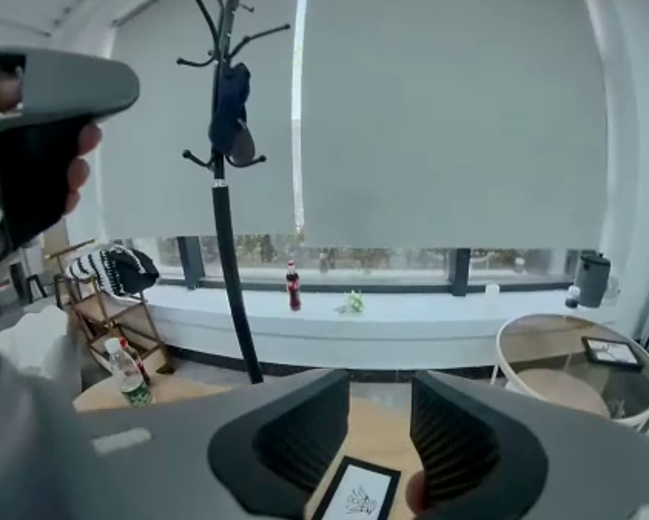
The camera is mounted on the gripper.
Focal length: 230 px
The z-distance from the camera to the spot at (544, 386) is 47.7 cm.
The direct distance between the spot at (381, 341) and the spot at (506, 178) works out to 100.5 cm.
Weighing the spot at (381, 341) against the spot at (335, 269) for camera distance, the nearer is the spot at (381, 341).
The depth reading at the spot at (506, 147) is 80.5 cm.
